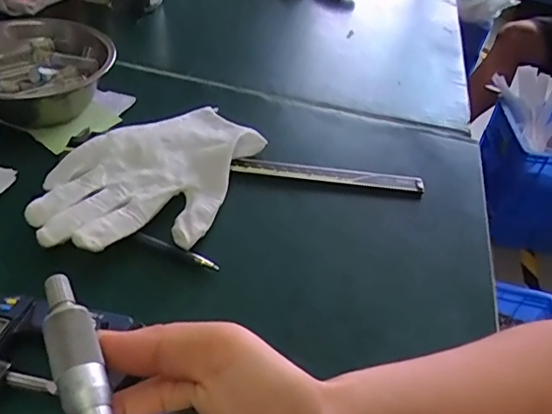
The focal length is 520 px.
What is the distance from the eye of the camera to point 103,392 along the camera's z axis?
0.608 ft

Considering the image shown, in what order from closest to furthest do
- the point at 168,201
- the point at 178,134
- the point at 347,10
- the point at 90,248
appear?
the point at 90,248 → the point at 168,201 → the point at 178,134 → the point at 347,10

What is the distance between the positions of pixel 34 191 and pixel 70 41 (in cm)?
14.8

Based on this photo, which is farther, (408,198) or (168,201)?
(408,198)

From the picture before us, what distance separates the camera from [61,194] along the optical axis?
0.353 metres

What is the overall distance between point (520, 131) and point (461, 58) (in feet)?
2.835

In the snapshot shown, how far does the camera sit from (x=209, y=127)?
0.426 meters

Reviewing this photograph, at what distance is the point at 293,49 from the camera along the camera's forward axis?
0.684 metres

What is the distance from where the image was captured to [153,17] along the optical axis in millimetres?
589

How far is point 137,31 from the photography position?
22.81 inches

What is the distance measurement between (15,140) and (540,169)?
115.5 cm

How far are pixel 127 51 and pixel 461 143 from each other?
14.86 inches

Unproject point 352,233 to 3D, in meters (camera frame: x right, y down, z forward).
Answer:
(0.058, 0.020, 0.393)

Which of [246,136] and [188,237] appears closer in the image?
[188,237]

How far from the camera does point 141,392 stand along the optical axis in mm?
205

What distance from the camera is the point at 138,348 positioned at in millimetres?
197

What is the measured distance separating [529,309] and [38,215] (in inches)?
39.17

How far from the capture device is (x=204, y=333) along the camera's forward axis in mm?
200

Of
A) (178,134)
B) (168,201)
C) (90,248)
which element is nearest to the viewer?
(90,248)

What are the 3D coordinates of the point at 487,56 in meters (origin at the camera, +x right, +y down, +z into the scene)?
(0.549, -0.391, 1.352)

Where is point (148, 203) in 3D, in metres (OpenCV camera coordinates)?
(-0.086, -0.003, 0.352)

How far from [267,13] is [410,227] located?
0.442 meters

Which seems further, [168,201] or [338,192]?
[338,192]
